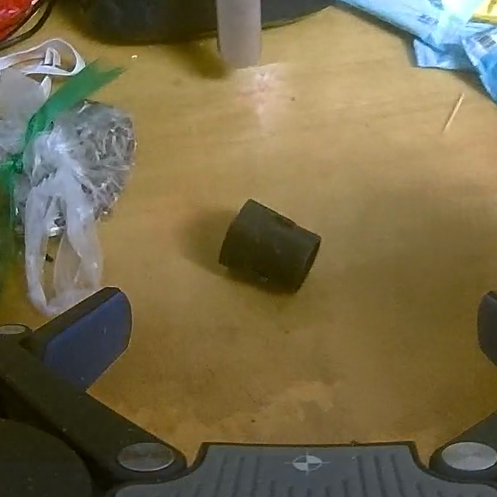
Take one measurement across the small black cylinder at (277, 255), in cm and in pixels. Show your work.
Real size: about 5.1 cm
Edges: (226, 229), (309, 272)
Apparent size = sqrt((309 - 226)^2 + (272 - 229)^2) = 93 px
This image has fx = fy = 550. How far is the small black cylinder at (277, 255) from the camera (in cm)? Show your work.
Depth = focal length * real size / apparent size = 550 * 5.1 / 93 = 30.2 cm
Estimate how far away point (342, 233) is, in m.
0.352
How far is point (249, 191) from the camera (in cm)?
37.0
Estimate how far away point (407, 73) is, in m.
0.470
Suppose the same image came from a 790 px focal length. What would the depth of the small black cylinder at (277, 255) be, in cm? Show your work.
Depth = focal length * real size / apparent size = 790 * 5.1 / 93 = 43.3 cm
